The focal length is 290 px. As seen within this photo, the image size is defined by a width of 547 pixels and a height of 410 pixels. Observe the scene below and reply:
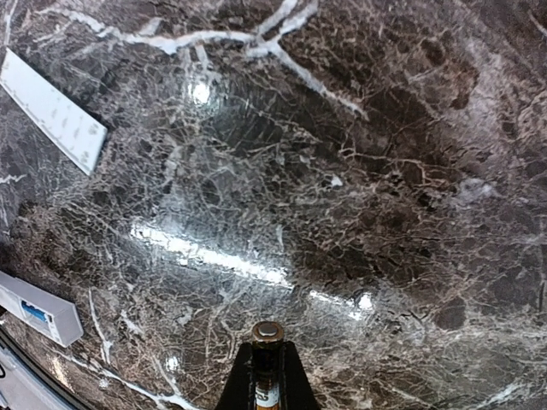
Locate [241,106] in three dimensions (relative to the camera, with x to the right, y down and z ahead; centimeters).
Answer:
(-0.9, -3.9, 11.0)

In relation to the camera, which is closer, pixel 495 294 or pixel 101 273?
pixel 495 294

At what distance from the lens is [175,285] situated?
140 millimetres

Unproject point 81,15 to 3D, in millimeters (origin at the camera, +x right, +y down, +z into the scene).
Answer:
(-107, -110, 122)

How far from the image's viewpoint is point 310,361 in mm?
128

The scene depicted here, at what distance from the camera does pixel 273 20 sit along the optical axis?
0.10m

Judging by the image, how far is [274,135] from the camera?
10.9 cm

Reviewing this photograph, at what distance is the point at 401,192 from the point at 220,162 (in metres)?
0.07

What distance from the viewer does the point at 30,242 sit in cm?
17.9

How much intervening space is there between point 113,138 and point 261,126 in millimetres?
78

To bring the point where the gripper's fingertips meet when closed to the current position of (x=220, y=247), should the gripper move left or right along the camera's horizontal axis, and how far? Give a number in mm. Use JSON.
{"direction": "left", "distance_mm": 20}

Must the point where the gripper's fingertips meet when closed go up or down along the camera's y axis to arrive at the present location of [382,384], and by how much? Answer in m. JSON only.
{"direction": "down", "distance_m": 0.038}

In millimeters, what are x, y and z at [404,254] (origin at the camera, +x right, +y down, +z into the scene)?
(55, 19, 105)

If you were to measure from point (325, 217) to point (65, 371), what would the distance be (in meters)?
0.30

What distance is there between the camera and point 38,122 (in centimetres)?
14.5

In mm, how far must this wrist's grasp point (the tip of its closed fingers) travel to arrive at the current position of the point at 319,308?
36

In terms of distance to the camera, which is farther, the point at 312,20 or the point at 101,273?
the point at 101,273

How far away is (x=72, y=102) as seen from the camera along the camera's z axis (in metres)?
0.13

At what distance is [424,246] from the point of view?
0.335ft

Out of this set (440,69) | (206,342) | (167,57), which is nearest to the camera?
(440,69)

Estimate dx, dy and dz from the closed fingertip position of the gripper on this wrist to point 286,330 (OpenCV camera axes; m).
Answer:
(0.009, 0.006, 0.034)

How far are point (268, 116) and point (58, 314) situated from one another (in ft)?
0.63

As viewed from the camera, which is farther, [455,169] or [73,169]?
[73,169]

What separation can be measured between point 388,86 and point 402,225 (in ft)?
0.17

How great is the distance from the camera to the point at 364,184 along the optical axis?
0.10 meters

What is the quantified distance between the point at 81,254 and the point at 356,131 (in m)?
0.17

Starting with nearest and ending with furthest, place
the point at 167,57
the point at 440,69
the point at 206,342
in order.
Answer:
1. the point at 440,69
2. the point at 167,57
3. the point at 206,342
